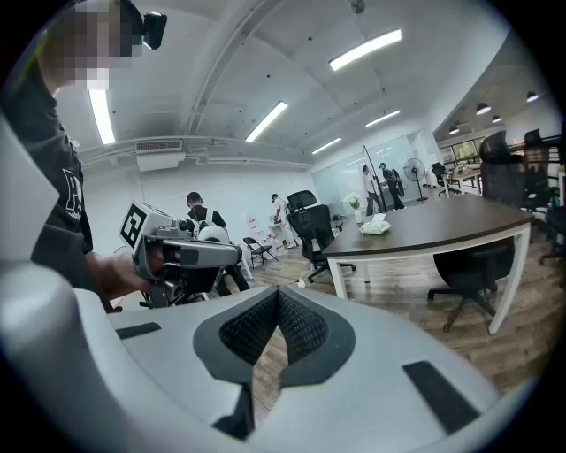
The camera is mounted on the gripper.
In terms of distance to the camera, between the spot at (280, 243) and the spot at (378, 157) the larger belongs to the spot at (378, 157).
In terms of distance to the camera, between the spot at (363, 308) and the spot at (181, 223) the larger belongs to the spot at (181, 223).
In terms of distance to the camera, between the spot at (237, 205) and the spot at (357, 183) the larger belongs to the spot at (357, 183).
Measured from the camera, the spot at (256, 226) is 379 cm away.
